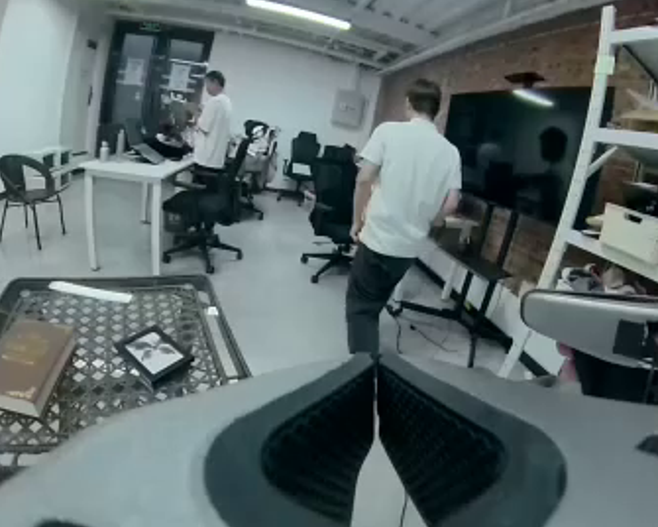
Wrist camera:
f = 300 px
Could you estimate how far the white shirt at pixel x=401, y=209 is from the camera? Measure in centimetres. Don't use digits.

one hundred twenty-five centimetres

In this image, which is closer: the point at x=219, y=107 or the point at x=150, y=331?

the point at x=150, y=331

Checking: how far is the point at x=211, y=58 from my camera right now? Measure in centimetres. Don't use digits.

four hundred sixteen centimetres

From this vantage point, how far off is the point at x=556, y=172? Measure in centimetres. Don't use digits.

one hundred fourteen centimetres

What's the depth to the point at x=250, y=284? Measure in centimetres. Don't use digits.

two hundred thirty centimetres

